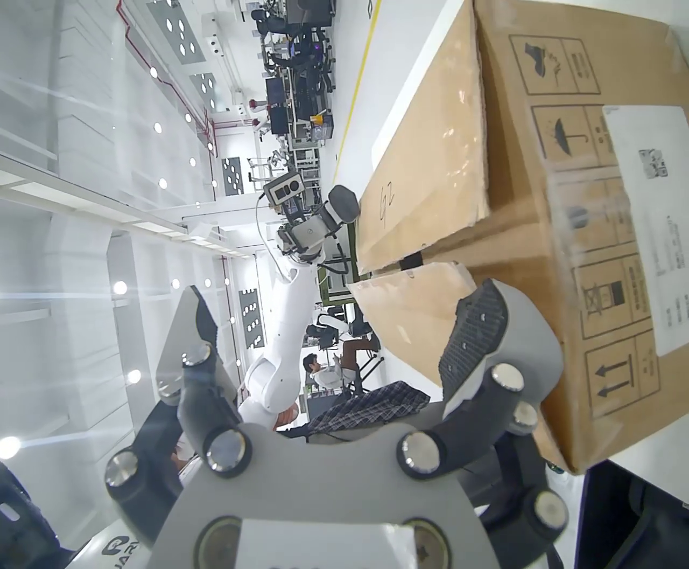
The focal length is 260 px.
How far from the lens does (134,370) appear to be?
14.117 feet

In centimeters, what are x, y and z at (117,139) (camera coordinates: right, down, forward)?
(-378.6, -239.2, 424.5)

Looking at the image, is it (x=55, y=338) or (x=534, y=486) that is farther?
(x=55, y=338)

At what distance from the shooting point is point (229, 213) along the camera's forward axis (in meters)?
5.991

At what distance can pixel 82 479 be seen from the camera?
3314 mm

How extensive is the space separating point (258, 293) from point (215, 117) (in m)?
4.731

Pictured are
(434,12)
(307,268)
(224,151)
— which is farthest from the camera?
(224,151)

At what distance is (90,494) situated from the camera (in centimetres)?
335.7

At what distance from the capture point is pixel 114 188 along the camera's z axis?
13.699 feet

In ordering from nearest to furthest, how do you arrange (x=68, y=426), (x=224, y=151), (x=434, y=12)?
(x=434, y=12)
(x=68, y=426)
(x=224, y=151)

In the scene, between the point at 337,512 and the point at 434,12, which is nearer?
the point at 337,512

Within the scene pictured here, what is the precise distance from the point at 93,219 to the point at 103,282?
1061 mm

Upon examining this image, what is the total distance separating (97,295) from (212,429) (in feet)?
17.991

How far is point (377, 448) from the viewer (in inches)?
2.26

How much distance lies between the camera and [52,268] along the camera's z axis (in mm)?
3462

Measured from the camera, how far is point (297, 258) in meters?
0.484

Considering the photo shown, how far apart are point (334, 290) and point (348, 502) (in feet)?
7.228

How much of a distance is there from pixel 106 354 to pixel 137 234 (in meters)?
2.222

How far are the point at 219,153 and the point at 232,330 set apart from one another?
475.5 centimetres

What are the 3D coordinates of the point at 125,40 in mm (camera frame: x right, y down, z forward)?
(-3914, -4452, 4330)

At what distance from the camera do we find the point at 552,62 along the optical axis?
0.338 feet

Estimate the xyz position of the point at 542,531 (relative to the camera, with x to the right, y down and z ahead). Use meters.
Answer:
(0.047, 0.057, 0.050)

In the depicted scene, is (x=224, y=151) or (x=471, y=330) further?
(x=224, y=151)
